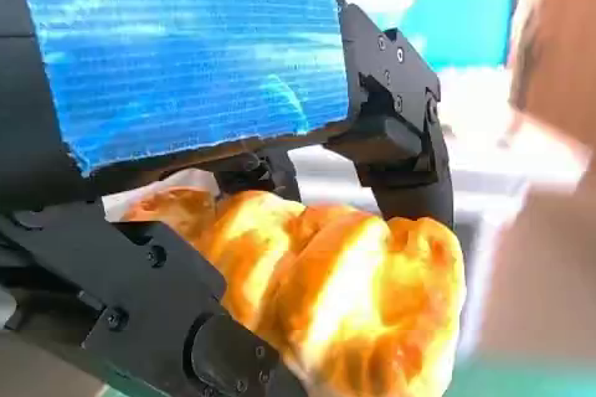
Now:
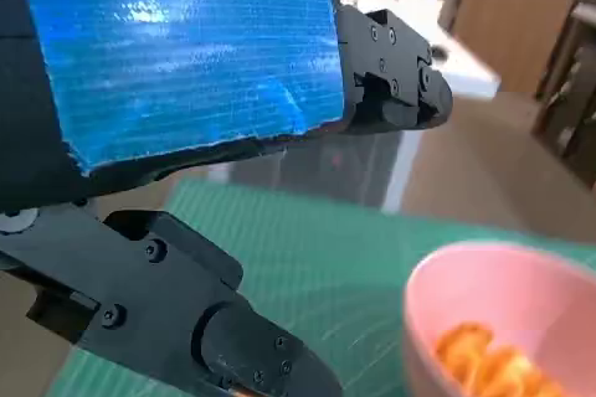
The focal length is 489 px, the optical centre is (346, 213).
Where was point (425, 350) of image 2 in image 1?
out of view
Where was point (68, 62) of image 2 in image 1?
on the gripper
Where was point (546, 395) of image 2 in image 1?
out of view
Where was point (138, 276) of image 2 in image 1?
on the gripper
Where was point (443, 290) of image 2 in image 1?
out of view
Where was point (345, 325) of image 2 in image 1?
out of view
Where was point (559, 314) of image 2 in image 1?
out of view
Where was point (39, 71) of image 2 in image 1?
on the gripper
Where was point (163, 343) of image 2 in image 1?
on the gripper
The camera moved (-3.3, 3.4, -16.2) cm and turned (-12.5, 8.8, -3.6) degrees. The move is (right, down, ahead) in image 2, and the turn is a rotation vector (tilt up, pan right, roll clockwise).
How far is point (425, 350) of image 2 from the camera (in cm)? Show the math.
Same point in image 1: out of view, so can't triangulate
Depth by eye: about 26.8 cm
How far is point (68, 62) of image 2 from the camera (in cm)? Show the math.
Same point in image 1: it moves with the camera, so can't triangulate
Depth by eye: about 5.4 cm
